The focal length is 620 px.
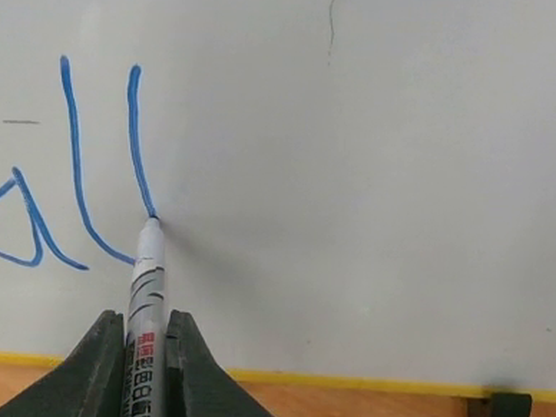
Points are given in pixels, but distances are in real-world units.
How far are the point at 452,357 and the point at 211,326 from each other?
0.084 metres

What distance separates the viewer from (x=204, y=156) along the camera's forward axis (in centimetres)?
18.1

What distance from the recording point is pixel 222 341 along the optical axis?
22.2 centimetres

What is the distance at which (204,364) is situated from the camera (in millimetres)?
106

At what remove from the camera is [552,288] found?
0.676ft

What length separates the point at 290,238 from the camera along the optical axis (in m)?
0.197

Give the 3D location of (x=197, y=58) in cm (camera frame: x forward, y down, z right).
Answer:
(16.5, -4.0, -2.2)

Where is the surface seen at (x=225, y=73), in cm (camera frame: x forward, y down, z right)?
(16.8, -3.6, -1.5)

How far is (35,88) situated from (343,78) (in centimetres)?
8.5

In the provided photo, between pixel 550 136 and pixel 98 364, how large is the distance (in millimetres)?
135

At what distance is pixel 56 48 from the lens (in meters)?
0.163

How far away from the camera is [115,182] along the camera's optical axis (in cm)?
18.6

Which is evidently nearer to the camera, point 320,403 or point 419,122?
point 419,122

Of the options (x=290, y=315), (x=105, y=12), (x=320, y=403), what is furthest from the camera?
(x=320, y=403)

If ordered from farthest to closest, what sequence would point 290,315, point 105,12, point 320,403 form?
point 320,403 → point 290,315 → point 105,12

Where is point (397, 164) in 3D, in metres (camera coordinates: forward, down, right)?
(0.183, -0.012, 0.033)

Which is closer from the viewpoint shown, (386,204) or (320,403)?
(386,204)

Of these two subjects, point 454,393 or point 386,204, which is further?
point 454,393

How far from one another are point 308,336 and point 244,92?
0.093 metres

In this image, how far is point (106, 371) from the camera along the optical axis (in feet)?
0.327

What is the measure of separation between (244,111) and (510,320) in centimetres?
11.3

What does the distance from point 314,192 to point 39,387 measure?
0.112 metres

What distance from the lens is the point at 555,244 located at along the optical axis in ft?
0.647
